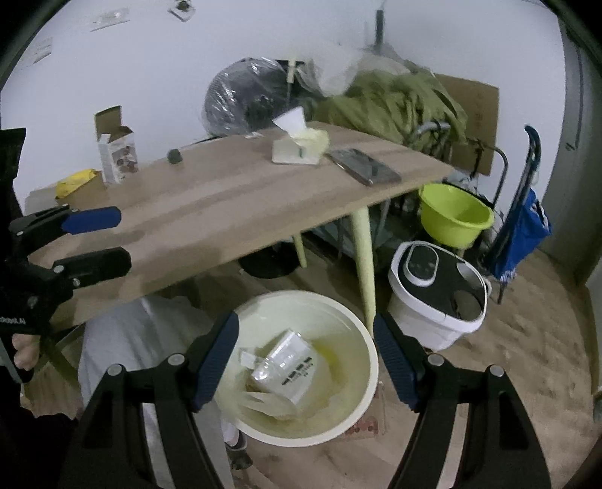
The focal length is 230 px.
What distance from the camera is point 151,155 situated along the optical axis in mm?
751

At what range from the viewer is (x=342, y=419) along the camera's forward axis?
221 mm

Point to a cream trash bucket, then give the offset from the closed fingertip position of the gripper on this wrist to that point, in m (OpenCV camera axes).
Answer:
(361, 350), offset (0.080, 0.105, 0.171)

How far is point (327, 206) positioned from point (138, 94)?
900 mm

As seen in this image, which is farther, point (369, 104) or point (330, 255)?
point (330, 255)

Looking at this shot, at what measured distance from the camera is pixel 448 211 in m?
1.04

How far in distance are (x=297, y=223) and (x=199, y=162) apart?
37.7cm

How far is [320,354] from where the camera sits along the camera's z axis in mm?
383

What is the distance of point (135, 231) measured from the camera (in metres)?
0.28

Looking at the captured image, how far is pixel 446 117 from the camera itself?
0.71 m

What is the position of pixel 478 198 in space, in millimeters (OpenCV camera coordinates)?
(975, -297, 1005)

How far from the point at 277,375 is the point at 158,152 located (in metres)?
0.95

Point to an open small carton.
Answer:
[117,151]

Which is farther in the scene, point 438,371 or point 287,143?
point 287,143

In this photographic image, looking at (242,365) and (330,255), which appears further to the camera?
(330,255)

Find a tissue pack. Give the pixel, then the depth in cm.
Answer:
[301, 147], 39.8 cm

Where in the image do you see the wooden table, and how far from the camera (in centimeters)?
(226, 203), 32.1 centimeters

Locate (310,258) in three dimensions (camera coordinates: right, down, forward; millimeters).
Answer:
(31, 44, 1267)

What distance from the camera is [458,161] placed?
1080mm

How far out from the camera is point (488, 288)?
88.8 centimetres

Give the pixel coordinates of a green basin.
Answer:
(455, 216)

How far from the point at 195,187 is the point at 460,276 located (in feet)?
2.82

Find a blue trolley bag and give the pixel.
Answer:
(523, 226)
